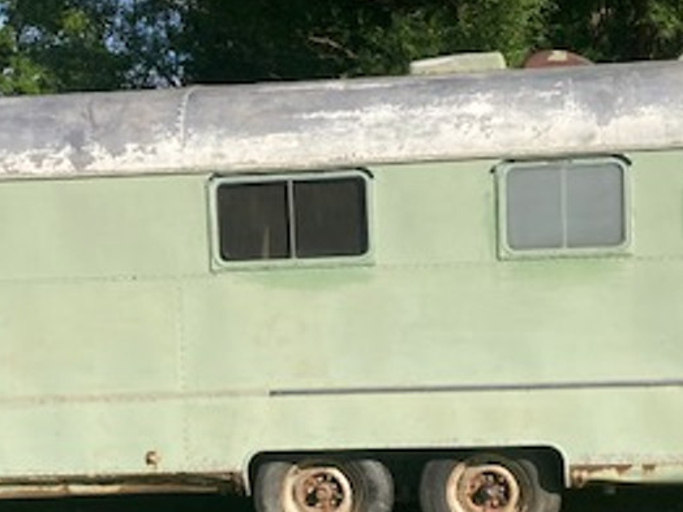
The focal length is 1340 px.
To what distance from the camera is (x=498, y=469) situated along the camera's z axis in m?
7.31

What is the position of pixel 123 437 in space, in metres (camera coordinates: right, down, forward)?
(-1.20, 0.99, 7.28)

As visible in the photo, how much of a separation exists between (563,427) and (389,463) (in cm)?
99

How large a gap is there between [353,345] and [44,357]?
5.58 feet

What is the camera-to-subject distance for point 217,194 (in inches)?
284

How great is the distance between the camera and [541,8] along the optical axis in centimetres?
1169

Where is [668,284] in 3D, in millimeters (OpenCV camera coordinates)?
(1704, 152, 7049)

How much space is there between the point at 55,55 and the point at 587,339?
1044 centimetres

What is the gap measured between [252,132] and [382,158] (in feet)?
2.34

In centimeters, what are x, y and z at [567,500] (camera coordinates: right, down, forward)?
(141, 153, 835)

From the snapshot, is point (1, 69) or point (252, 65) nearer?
point (252, 65)

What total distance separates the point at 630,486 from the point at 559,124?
2.49m

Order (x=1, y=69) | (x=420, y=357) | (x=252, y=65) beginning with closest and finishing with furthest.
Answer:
(x=420, y=357)
(x=252, y=65)
(x=1, y=69)

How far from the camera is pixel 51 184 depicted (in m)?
7.28

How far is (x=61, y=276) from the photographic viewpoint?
287 inches

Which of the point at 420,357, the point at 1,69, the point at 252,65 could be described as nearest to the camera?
the point at 420,357

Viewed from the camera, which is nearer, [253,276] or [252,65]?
[253,276]

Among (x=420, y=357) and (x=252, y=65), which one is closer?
(x=420, y=357)

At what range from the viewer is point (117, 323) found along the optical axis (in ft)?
23.9

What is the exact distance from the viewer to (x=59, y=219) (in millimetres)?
7291

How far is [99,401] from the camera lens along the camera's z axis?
7284 millimetres

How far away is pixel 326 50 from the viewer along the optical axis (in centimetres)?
1427

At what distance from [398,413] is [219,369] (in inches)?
39.1
